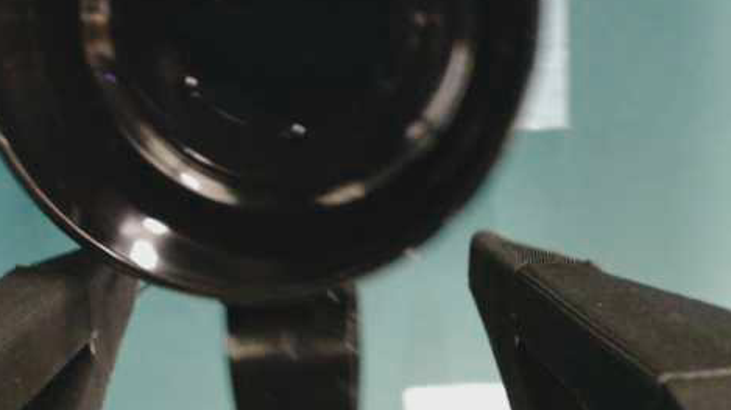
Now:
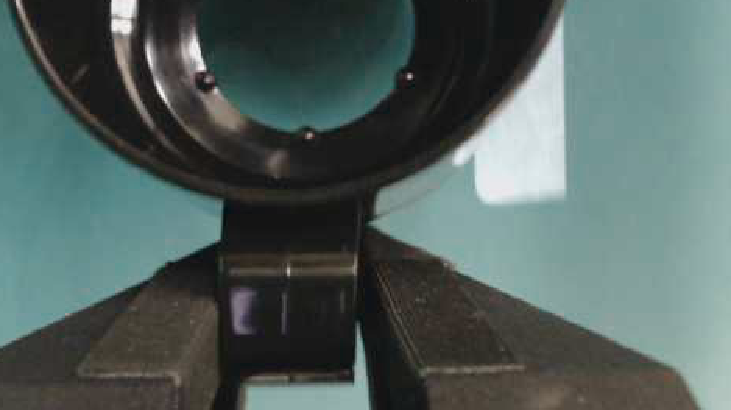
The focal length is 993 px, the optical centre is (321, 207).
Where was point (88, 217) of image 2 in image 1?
hidden
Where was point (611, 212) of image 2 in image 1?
[616, 143]
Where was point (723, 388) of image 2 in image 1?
hidden
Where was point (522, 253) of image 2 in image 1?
[524, 186]
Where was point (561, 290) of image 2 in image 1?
[564, 224]
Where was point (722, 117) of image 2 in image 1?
out of view
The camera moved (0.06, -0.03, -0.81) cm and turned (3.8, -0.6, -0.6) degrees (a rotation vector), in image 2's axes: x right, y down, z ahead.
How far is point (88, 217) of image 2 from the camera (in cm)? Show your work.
In image 1: hidden, so can't triangulate
Estimated depth ≈ 20.3 cm
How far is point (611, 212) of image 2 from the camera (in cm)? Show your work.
In image 1: (616, 143)
Lens distortion: small
With the camera's turn undone = (616, 143) rotated by (-3.8, 0.6, 0.6) degrees = (627, 212)
Parallax in x = 627 - 611 = 16 px
Pixels from centre = 627 - 321 = 306 px
Depth = (focal length × move right - pixels from centre × move ahead) / parallax = (993 × 0.06 - 306 × (-0.81)) / 16 = (59.58 - (-247.86)) / 16 = 307.44 / 16 = 19.2 cm
